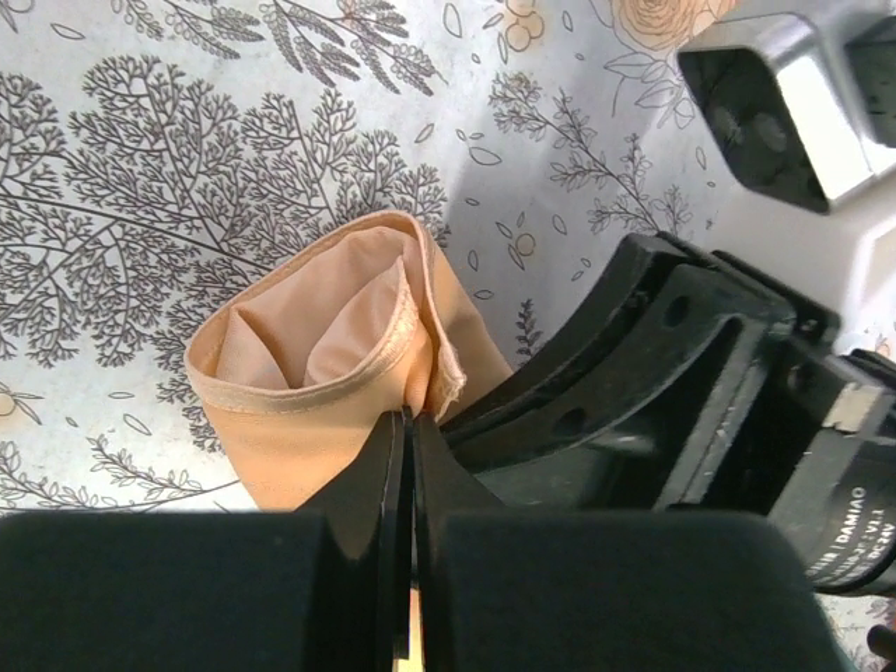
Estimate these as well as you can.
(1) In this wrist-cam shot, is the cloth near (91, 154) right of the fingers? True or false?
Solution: false
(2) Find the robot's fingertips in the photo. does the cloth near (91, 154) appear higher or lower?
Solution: higher
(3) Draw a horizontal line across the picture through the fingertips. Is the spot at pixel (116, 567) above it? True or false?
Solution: false
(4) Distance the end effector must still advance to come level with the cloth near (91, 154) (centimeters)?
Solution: 4.8 centimeters
